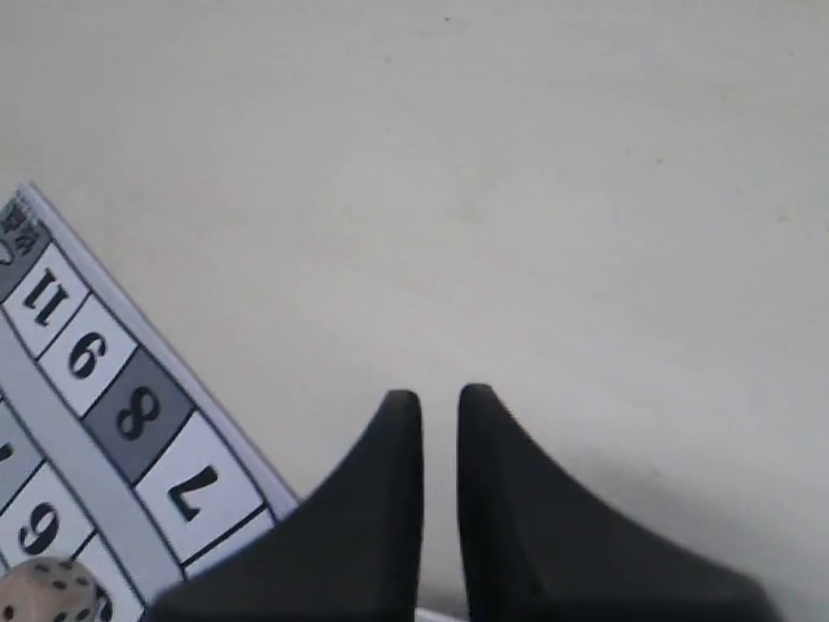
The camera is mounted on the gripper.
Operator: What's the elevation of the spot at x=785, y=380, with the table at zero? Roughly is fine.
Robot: 0cm
